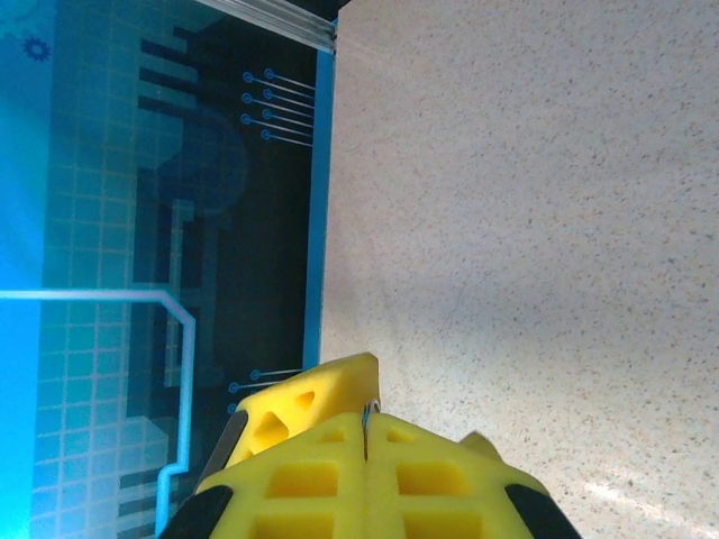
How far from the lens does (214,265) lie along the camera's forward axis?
73.5 centimetres

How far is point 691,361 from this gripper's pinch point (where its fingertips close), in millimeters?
361

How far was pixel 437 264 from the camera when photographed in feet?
1.847

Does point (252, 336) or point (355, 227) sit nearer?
point (355, 227)

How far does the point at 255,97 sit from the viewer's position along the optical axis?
775 mm

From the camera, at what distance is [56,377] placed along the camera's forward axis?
606 millimetres

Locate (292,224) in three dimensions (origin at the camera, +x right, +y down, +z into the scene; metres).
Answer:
(-0.128, -0.094, 0.825)

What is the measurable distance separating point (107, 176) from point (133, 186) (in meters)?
0.036

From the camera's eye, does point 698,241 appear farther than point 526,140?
No

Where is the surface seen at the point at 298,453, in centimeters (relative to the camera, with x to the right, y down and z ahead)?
(-1.1, 3.0, 7.3)

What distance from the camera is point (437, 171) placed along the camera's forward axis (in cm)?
57.0

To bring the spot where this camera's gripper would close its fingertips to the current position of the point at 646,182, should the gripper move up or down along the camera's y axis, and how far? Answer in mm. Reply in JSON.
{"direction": "up", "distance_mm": 113}

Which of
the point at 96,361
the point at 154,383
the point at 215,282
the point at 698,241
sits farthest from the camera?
the point at 215,282

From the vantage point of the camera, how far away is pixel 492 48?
1.668 ft

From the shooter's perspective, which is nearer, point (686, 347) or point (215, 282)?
point (686, 347)

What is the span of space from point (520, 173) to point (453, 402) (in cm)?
27.8

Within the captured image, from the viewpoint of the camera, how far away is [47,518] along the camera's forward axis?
0.606 meters

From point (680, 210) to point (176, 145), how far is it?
66.8 cm

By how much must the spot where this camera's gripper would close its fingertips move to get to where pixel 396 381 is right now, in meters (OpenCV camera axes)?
(0.047, 0.115, 0.523)

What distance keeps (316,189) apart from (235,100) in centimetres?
20.8

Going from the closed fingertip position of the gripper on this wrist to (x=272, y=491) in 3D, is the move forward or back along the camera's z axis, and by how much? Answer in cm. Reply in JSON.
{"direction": "back", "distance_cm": 2.6}

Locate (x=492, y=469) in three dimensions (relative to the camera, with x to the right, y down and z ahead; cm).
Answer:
(2.0, 3.0, 6.7)

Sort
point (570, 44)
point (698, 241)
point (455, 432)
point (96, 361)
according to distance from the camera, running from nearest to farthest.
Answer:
point (698, 241), point (570, 44), point (455, 432), point (96, 361)

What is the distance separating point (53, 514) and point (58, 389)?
0.579ft

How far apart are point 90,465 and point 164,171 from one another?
0.452m

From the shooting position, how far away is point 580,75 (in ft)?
1.393

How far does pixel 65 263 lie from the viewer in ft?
2.001
